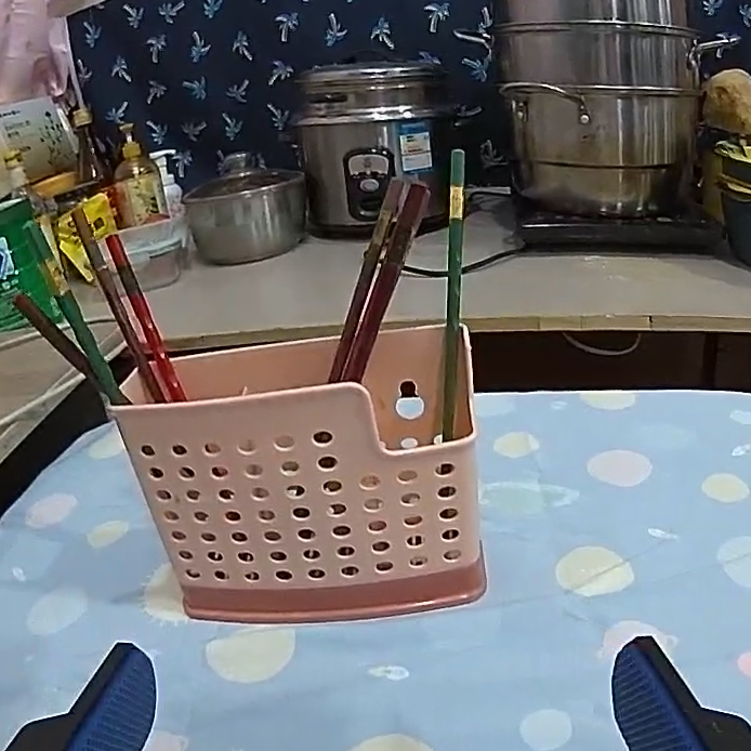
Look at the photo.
> Taking depth into account, what's the distance between the pink perforated utensil basket at (299, 498) and the green chopstick at (455, 181) in centimetres?
~18.6cm
> Edge to edge, how wide is the pink perforated utensil basket in centimetres?
~17.9cm
> Checking: how far is the green chopstick at (455, 181) from my camera right now in centimetres?
~33.0cm
> Depth estimate for the pink perforated utensil basket, please. Report lengths in centimetres.
~34.0cm
